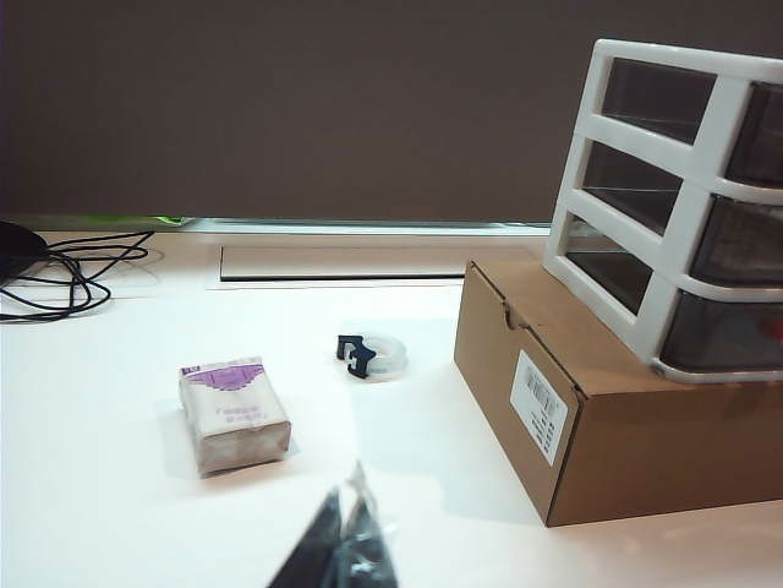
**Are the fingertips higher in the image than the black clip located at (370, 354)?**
No.

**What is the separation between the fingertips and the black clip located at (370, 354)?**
The fingertips are 33.5 cm from the black clip located at (370, 354).

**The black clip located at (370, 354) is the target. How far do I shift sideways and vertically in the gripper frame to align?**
The in-plane displacement from the gripper axis to the black clip located at (370, 354) amounts to 1.8 cm left and 16.9 cm down.

